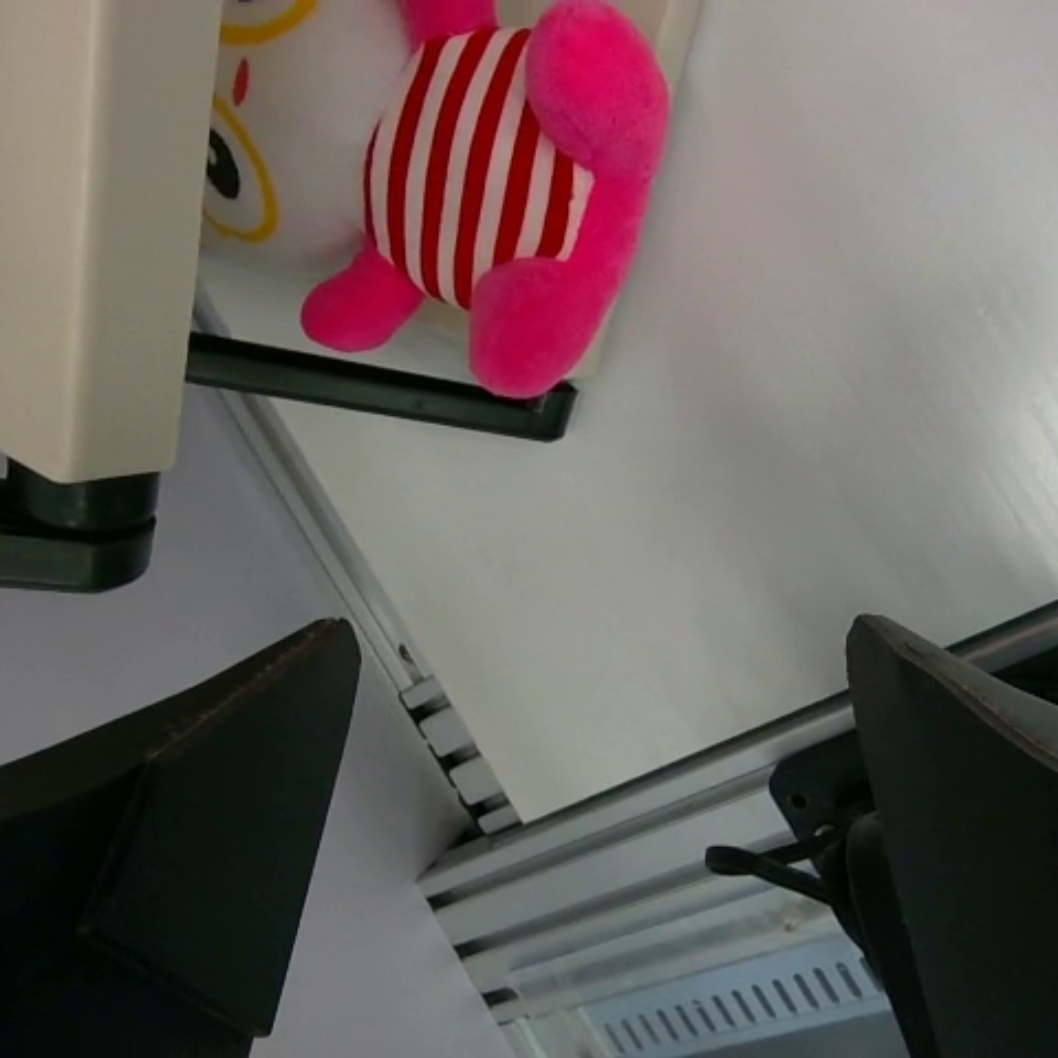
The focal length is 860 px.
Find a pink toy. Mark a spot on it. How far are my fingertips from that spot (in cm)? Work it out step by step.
Where the fingertips would meet: pixel (598, 641), depth ≈ 14.9 cm
Pink toy: pixel (521, 137), depth ≈ 24.7 cm
Ahead = object depth − fingertip depth = 24.7 − 14.9 = 9.8 cm
Right of the fingertips ≈ -2.2 cm
Down from the fingertips ≈ -13.2 cm
Distance = √(ahead² + right² + down²) = √(9.8² + (-2.2)² + (-13.2)²) = 16.6 cm
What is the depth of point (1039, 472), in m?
0.296
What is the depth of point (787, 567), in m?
0.339
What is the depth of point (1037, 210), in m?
0.277
